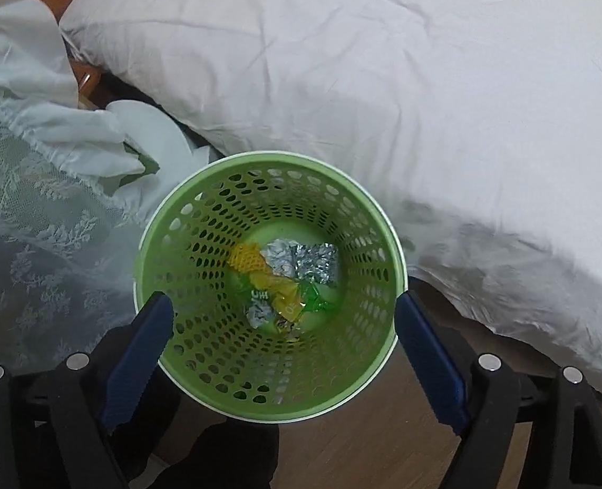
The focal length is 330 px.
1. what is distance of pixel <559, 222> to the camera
29.2 centimetres.
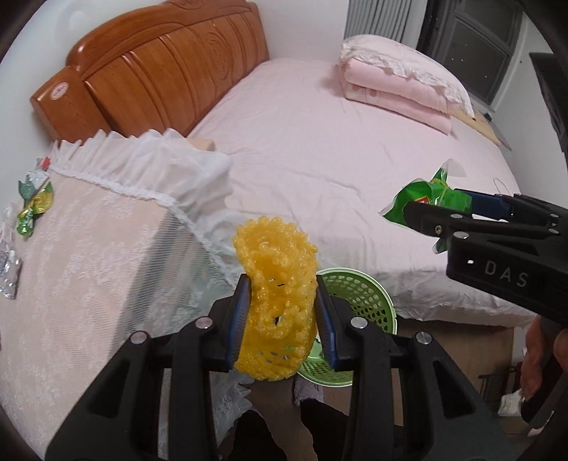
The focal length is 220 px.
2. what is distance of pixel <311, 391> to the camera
71.5 centimetres.
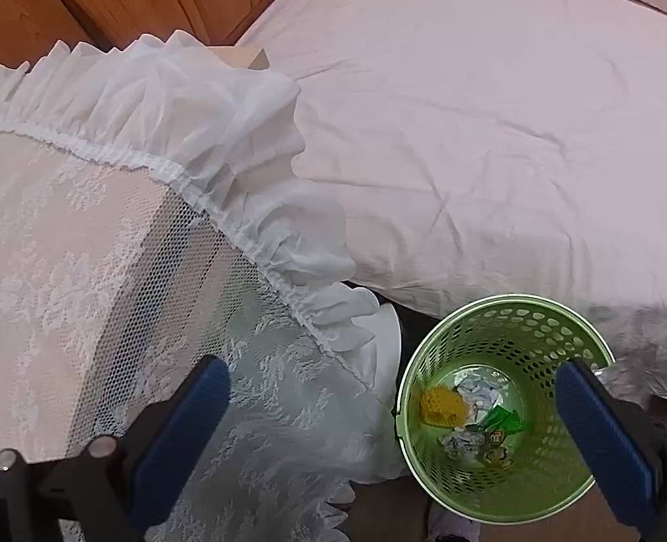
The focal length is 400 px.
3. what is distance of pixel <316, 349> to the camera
35.7 centimetres.
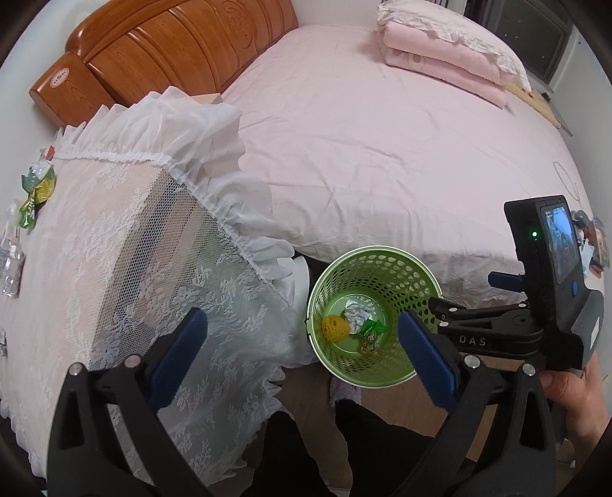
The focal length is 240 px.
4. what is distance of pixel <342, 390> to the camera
75.9 centimetres.
